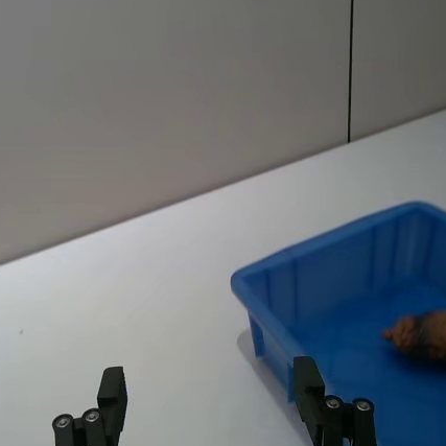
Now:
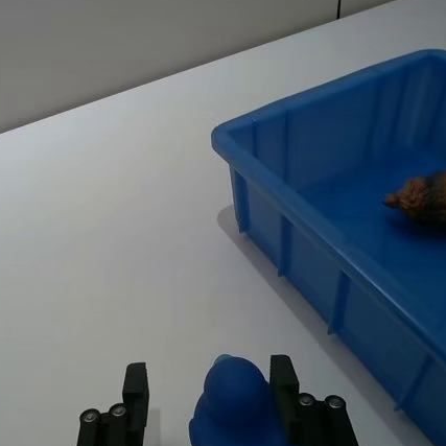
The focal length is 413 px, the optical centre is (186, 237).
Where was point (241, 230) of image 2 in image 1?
[257, 354]
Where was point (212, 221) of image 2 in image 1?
[231, 344]
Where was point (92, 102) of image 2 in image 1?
[130, 219]
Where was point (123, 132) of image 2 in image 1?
[157, 250]
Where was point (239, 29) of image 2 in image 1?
[260, 155]
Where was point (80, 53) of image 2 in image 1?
[123, 180]
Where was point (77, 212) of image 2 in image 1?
[116, 328]
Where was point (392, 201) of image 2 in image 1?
[387, 336]
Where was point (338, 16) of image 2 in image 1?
[349, 139]
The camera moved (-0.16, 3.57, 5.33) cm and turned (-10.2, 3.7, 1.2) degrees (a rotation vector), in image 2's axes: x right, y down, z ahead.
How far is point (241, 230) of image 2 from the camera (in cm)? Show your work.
Match in image 1: (257, 354)
Lens distortion: small
Corrected for the turn = (257, 354) rotated by (10.2, -3.7, -1.2) degrees = (229, 276)
Disparity in y = 276 - 230 = 46 px
Pixels from centre = 276 - 237 = 39 px
Depth = (focal length · move down - pixels from centre · move ahead) / disparity = (413 · 3.57 - 39 · 5.33) / 46 = (1474.41 - 207.87) / 46 = 1266.54 / 46 = 27.5 cm
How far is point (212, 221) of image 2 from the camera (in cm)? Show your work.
Match in image 1: (231, 344)
Lens distortion: small
Corrected for the turn = (231, 344) rotated by (10.2, -3.7, -1.2) degrees = (205, 267)
Disparity in y = 267 - 221 = 46 px
Pixels from centre = 267 - 237 = 30 px
Depth = (focal length · move down - pixels from centre · move ahead) / disparity = (413 · 3.57 - 30 · 5.33) / 46 = (1474.41 - 159.9) / 46 = 1314.51 / 46 = 28.6 cm
